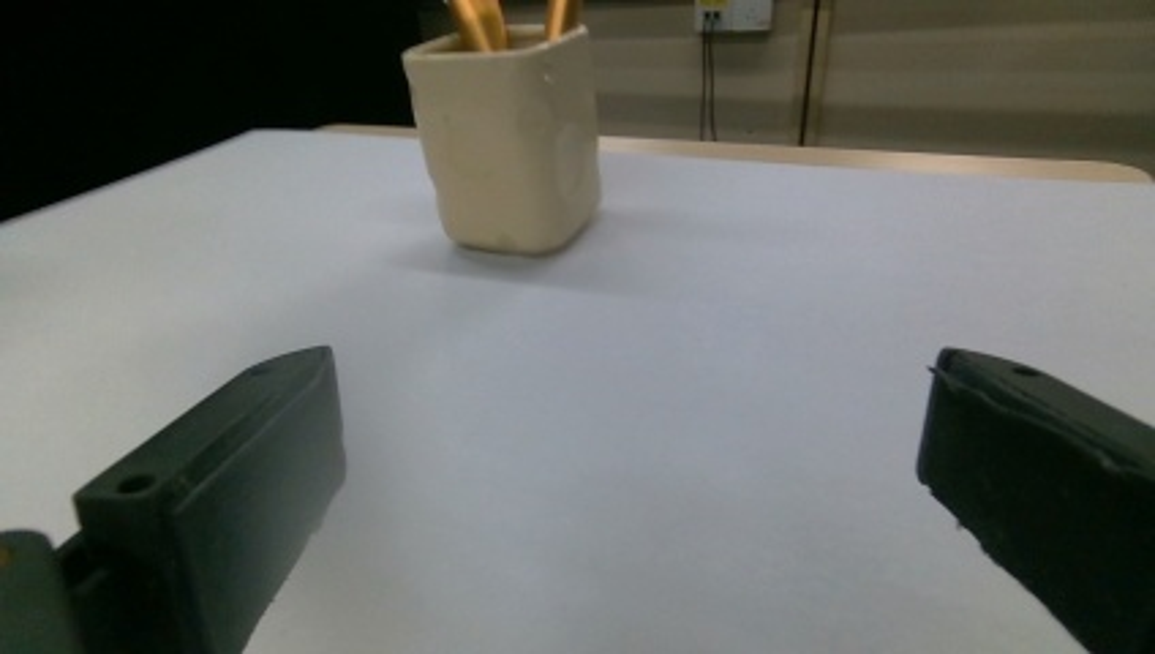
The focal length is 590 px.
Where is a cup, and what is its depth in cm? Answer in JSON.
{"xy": [505, 134], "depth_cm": 29.1}
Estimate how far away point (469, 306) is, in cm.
30.0
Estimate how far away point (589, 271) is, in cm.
31.6
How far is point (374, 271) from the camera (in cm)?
34.4
